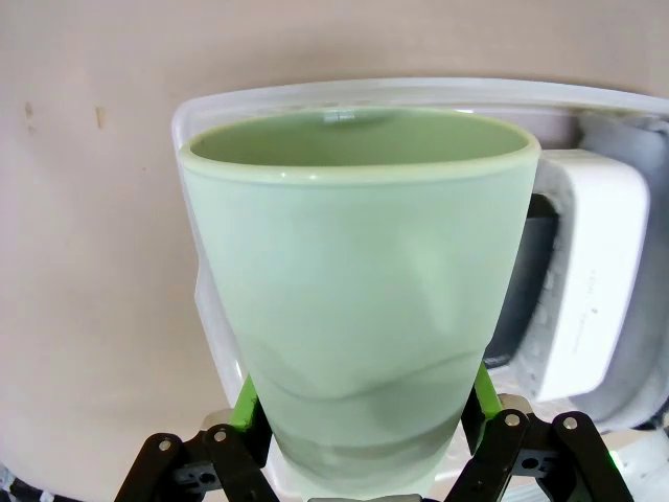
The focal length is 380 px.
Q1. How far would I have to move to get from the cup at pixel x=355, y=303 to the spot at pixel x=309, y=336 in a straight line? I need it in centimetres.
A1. 1.3 centimetres.

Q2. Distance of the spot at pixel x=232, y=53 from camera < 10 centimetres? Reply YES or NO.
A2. NO.

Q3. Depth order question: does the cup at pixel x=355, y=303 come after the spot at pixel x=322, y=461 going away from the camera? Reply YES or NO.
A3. NO.

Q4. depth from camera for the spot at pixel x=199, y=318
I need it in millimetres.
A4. 234 millimetres.

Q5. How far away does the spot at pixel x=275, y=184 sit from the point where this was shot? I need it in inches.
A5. 2.3 inches.

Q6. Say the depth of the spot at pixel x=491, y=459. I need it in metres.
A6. 0.080 metres.

